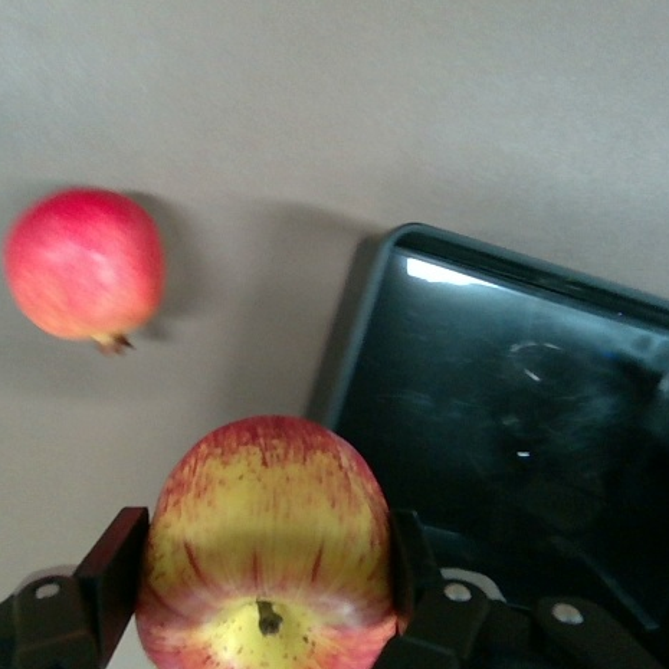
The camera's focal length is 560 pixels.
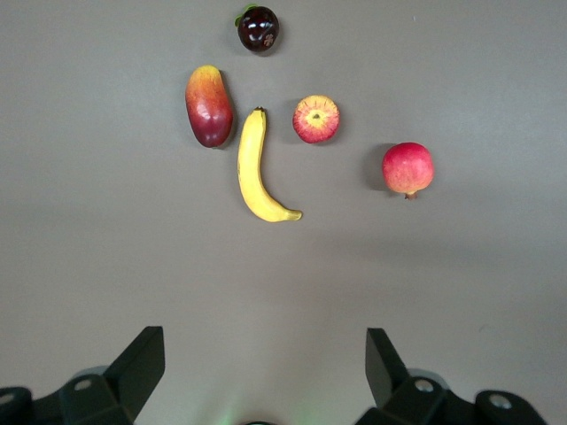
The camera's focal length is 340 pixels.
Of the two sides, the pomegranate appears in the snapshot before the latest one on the left.
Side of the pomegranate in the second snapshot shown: right.
